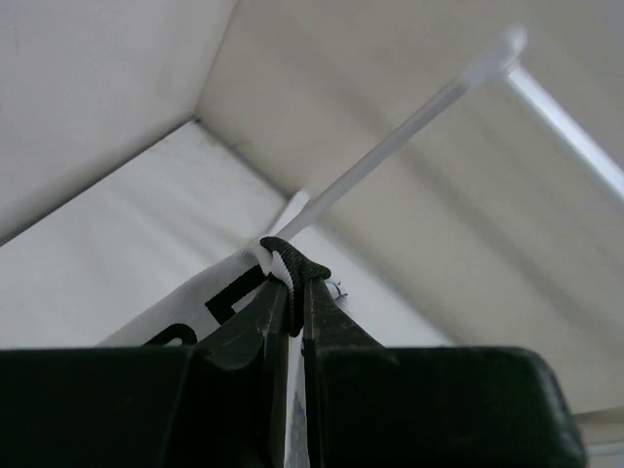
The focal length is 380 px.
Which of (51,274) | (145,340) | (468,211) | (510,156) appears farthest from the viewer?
(468,211)

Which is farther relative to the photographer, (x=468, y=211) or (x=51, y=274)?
(x=468, y=211)

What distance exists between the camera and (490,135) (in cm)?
60.0

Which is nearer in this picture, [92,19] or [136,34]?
[92,19]

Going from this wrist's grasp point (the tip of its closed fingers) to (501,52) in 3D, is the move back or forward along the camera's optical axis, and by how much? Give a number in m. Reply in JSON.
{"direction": "forward", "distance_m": 0.213}

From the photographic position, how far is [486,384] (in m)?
0.032

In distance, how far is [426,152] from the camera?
2.155ft

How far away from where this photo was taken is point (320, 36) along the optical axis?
1.959 ft

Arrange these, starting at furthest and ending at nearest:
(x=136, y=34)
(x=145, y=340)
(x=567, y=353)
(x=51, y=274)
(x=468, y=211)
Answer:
1. (x=567, y=353)
2. (x=468, y=211)
3. (x=51, y=274)
4. (x=136, y=34)
5. (x=145, y=340)

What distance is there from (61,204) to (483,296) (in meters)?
0.808

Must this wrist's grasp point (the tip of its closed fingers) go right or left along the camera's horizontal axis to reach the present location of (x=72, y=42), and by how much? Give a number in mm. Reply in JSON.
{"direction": "left", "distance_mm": 230}

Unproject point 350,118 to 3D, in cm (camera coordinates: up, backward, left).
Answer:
(21.2, -66.8, -6.3)

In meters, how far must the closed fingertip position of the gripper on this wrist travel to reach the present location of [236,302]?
0.027

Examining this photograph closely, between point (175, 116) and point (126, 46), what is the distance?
11.10 inches

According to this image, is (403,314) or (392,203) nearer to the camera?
(392,203)

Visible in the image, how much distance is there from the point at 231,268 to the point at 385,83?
1.783 feet

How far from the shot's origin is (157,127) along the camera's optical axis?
0.683 m

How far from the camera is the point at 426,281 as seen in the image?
33.34 inches

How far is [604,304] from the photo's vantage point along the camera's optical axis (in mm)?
723

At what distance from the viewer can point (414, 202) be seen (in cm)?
72.9

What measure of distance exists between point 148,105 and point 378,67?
1.203ft

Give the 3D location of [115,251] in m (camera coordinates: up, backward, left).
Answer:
(-0.017, -0.565, 0.297)

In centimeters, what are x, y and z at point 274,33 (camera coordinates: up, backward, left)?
(33.6, -61.8, 6.6)

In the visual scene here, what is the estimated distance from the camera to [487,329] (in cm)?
87.4

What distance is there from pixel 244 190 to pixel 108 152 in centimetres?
25.1

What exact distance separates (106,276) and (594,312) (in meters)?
0.873

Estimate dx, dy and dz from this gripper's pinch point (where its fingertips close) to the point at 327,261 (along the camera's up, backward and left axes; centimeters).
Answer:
(-3.0, -64.6, -3.1)
